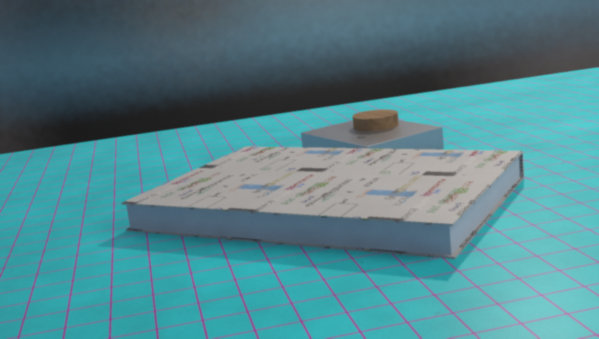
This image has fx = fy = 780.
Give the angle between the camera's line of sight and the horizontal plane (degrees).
14°

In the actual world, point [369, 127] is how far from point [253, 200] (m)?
0.164 m

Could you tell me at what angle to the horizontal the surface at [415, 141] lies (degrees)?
90°

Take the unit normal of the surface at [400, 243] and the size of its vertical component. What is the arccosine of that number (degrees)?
90°

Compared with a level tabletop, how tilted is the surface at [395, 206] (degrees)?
0°

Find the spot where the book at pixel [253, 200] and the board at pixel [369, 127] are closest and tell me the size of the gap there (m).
0.009 m

